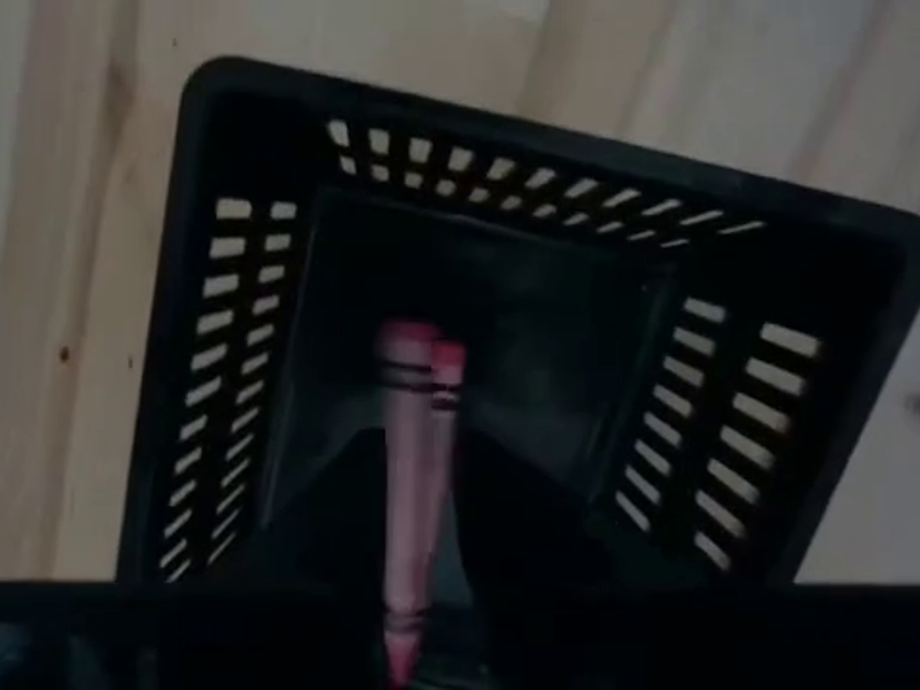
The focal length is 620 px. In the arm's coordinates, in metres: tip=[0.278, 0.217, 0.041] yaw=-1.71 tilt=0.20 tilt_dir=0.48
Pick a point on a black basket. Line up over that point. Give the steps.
Black basket: at (673, 296)
Where the gripper would land: (436, 409)
Error right in the image ≈ 0.053 m
Error up in the image ≈ 0.025 m
Image right, in the arm's axes = (cos(yaw), sin(yaw)) = (cos(-1.71), sin(-1.71)) = (-0.139, -0.990)
Image up, in the arm's axes = (-sin(yaw), cos(yaw)) = (0.990, -0.139)
Move = error right × image right + error up × image up = 0.053 × (-0.139, -0.990) + 0.025 × (0.990, -0.139) = (0.017, -0.056) m
Goal = tip + move = (0.278, 0.217) + (0.017, -0.056) = (0.295, 0.161) m
Length of the move = √(0.017² + (-0.056)²) = 0.059 m
Already lined up (within 0.02 m)? 0.059 ≥ 0.02, so no
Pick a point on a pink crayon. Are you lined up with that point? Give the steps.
Pink crayon: at (411, 336)
Where the gripper would land: (436, 409)
Error right in the image ≈ -0.006 m
Error up in the image ≈ 0.015 m
Image right, in the arm's axes = (cos(yaw), sin(yaw)) = (cos(-1.71), sin(-1.71)) = (-0.139, -0.990)
Image up, in the arm's axes = (-sin(yaw), cos(yaw)) = (0.990, -0.139)
Move = error right × image right + error up × image up = -0.006 × (-0.139, -0.990) + 0.015 × (0.990, -0.139) = (0.016, 0.004) m
Goal = tip + move = (0.278, 0.217) + (0.016, 0.004) = (0.294, 0.221) m
Length of the move = √(0.016² + 0.004²) = 0.016 m
Lined up (within 0.02 m)? 0.016 < 0.02, so yes
